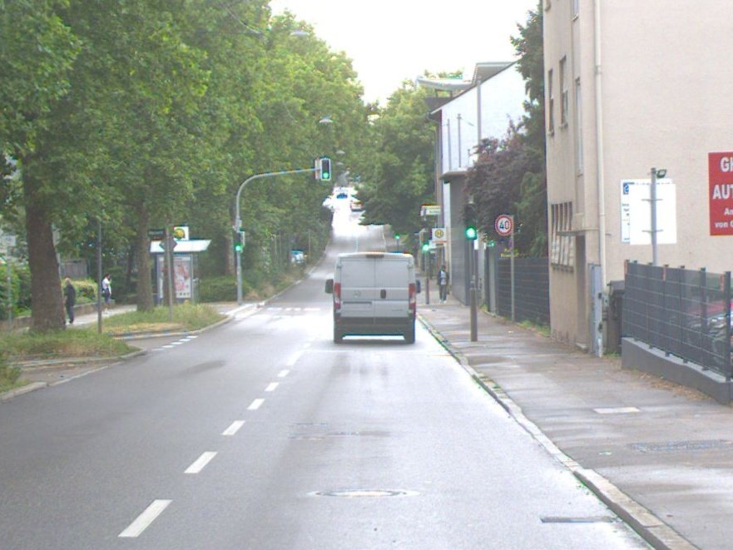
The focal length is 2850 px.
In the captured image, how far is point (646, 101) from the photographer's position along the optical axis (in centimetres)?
5540

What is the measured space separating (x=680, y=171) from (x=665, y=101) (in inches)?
293

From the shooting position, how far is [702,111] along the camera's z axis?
55.4 meters

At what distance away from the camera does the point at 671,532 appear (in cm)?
1745

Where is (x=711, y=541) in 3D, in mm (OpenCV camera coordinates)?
(2027, 1553, 16685)

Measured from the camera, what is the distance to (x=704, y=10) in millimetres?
55295

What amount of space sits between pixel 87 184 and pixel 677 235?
1352 cm

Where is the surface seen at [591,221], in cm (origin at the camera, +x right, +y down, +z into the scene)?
(490, -115, 6183)

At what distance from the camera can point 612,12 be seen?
2181 inches

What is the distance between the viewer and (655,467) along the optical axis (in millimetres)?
23884

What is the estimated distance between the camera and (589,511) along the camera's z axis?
19.8m

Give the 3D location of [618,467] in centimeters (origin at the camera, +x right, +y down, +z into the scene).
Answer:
(216, 163, 2435)

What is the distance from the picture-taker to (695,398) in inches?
1388

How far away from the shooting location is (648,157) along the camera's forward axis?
55446 mm
